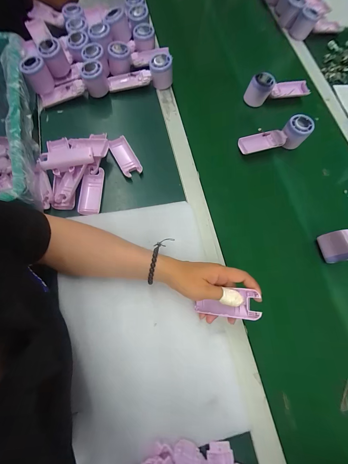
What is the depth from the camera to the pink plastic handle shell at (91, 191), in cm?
44.0
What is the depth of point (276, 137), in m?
0.46
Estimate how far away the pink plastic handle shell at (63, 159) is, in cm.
43.2
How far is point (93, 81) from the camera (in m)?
0.48
